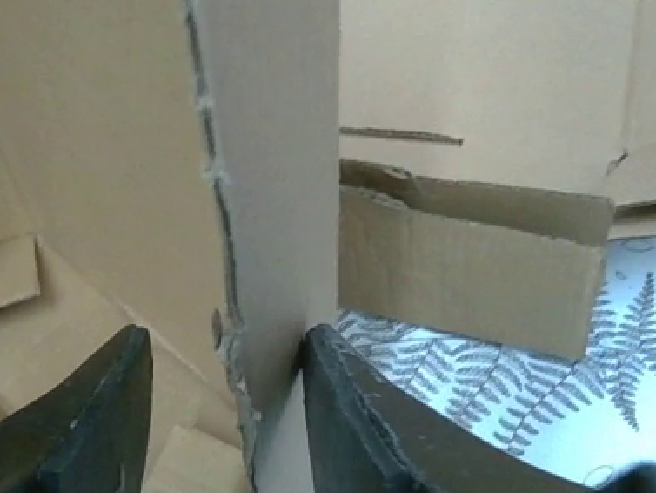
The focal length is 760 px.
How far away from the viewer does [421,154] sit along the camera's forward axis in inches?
12.93

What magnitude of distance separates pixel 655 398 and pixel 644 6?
0.591ft

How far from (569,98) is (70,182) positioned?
0.210 meters

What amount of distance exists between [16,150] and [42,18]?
0.268ft

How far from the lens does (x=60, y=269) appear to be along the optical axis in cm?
31.3

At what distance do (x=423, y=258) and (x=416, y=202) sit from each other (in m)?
0.022

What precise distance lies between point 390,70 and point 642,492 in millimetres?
337

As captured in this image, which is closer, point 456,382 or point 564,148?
point 456,382

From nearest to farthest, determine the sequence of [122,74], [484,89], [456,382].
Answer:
[122,74] → [456,382] → [484,89]

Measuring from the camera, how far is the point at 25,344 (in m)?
0.297

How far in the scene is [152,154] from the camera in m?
0.215

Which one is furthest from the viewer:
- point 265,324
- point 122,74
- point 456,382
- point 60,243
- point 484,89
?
point 484,89

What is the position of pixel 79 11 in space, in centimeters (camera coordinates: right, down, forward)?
(-6.5, -6.1, 18.8)

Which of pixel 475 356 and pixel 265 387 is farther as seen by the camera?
pixel 475 356

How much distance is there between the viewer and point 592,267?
0.760 feet

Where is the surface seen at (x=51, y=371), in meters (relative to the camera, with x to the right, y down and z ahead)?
(-0.112, 0.051, 0.291)

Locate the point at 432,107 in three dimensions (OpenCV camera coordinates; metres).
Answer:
(0.045, -0.062, 0.342)

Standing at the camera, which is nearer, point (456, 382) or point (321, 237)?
point (321, 237)

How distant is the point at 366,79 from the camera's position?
35.8 centimetres

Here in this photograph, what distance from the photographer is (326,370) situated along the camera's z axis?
11.7 centimetres

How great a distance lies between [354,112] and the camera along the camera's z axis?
347 mm

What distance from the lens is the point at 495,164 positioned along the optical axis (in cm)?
31.9
